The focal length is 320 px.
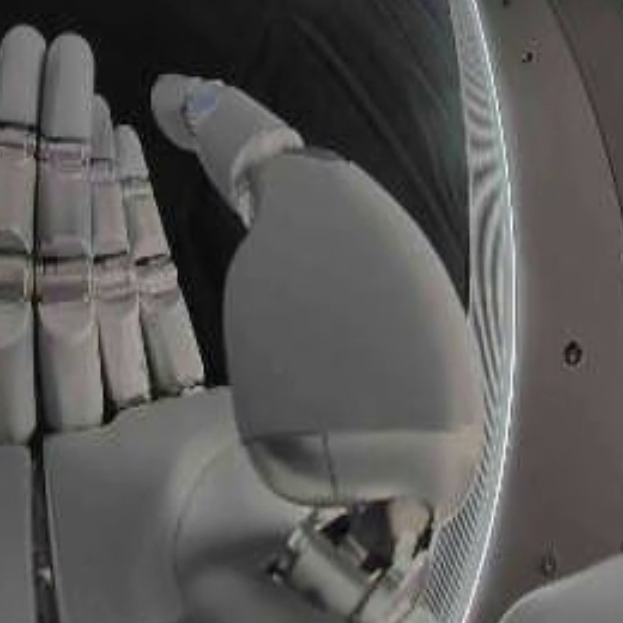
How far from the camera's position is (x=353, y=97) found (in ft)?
3.174

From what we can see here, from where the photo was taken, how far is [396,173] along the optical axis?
3.714 feet

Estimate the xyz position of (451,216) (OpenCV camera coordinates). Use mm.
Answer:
(691, -324, 1512)

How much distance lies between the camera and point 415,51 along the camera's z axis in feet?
4.633

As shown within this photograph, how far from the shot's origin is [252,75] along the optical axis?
67.8 cm

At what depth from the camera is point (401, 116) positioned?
1205mm

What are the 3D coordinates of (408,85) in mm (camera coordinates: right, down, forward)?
(479, -759, 1288)

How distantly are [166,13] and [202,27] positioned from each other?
0.096 m

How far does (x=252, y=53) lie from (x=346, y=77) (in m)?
0.388

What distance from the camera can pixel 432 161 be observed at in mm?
1392

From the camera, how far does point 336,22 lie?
93.6cm

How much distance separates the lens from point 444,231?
4.688ft

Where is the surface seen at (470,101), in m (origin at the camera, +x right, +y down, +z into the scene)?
(1.141, -1.014, 1.905)

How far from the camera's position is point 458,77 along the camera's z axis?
6.367ft

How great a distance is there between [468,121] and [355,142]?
1406 millimetres

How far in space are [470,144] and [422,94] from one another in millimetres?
646
